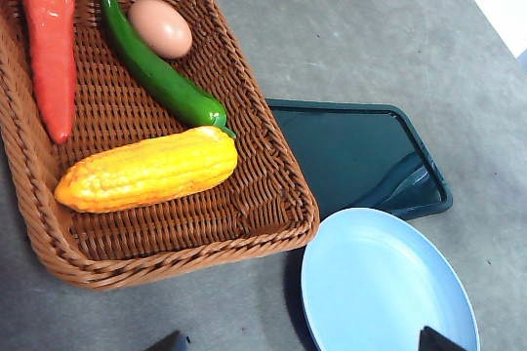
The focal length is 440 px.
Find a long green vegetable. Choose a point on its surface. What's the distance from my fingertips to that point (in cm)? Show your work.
Where the fingertips would meet: at (307, 340), depth: about 12.3 cm
Long green vegetable: at (160, 79), depth: about 37.4 cm
Forward = object depth - fingertip depth = 37.4 - 12.3 = 25.1 cm
Right of the fingertips: about -12.1 cm
Down from the fingertips: about -16.0 cm
Total distance = sqrt(forward^2 + right^2 + down^2) = sqrt(25.1^2 + (-12.1)^2 + (-16.0)^2) = 32.1 cm
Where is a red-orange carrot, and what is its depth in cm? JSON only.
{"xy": [51, 58], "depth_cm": 31.8}
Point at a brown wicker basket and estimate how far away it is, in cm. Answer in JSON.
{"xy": [184, 261], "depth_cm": 27.0}
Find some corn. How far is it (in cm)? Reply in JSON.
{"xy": [145, 171], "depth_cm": 29.6}
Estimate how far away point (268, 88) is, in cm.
50.4
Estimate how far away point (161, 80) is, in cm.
37.4
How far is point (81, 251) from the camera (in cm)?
29.6
